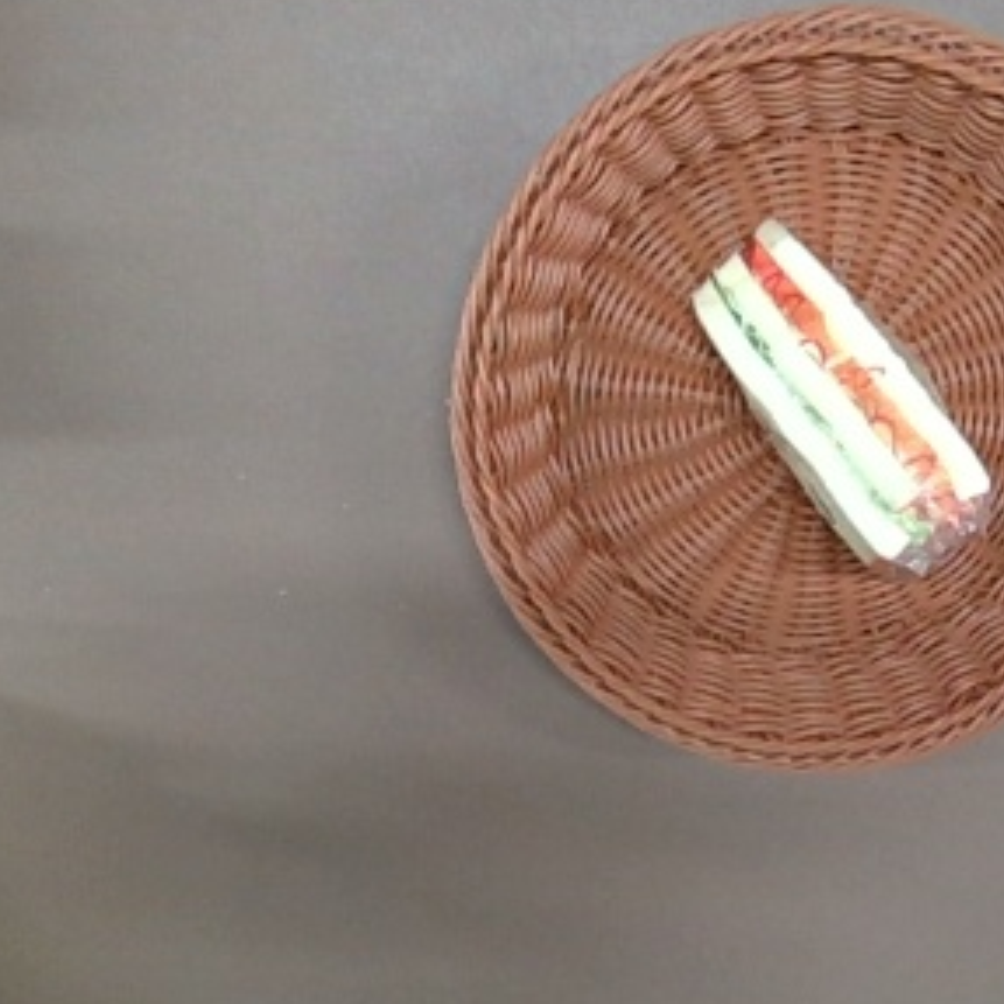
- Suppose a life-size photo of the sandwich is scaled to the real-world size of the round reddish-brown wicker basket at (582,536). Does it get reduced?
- no
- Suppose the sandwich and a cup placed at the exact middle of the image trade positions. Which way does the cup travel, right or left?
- right
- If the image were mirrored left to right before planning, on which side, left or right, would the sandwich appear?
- left
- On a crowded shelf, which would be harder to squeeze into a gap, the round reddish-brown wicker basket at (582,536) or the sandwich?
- the round reddish-brown wicker basket
